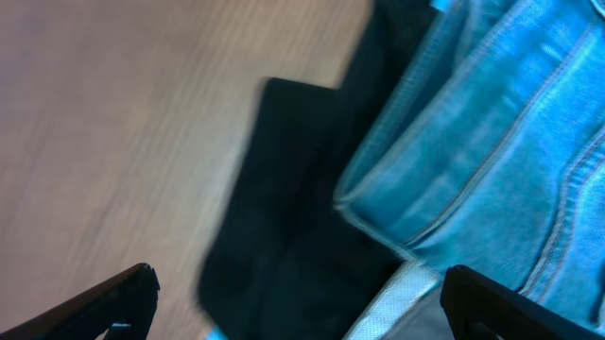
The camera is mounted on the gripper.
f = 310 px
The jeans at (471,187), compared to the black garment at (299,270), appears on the right side in the image.
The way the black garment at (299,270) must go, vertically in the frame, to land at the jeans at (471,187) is up.
